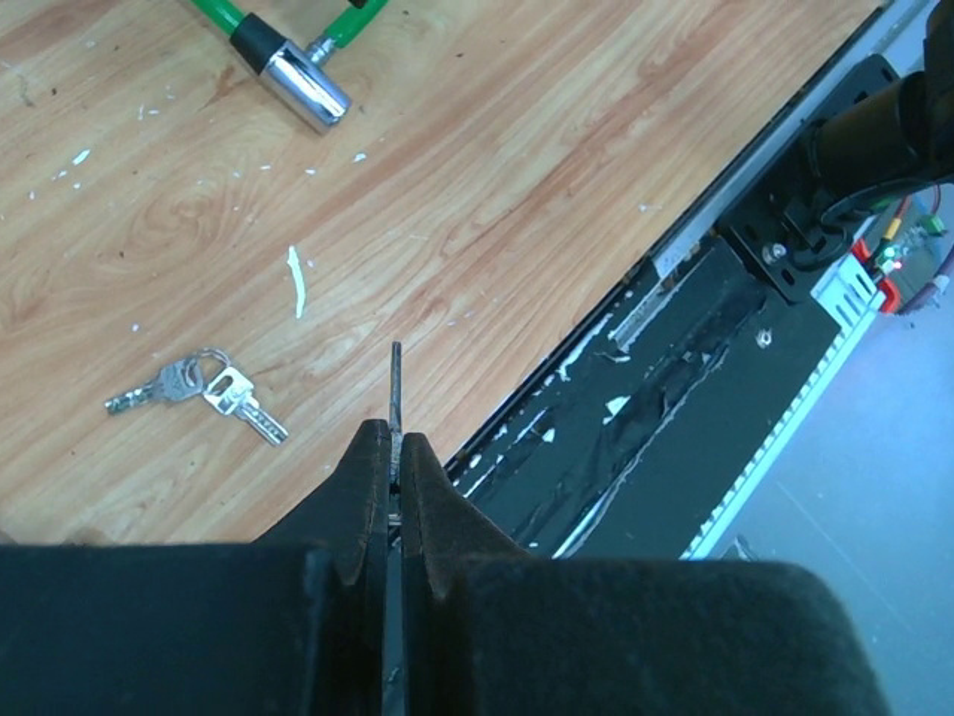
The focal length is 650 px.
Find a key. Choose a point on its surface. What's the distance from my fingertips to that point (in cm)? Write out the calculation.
Where the fingertips would meet: pixel (395, 445), depth: about 14.9 cm
Key: pixel (227, 394), depth: about 27.8 cm
Ahead = object depth - fingertip depth = 27.8 - 14.9 = 12.9 cm
Right of the fingertips: about -7.3 cm
Down from the fingertips: about -0.6 cm
Straight-line distance = sqrt(ahead^2 + right^2 + down^2) = sqrt(12.9^2 + (-7.3)^2 + (-0.6)^2) = 14.8 cm
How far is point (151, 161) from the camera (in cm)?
28.7
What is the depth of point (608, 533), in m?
0.32
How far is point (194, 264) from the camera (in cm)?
28.6
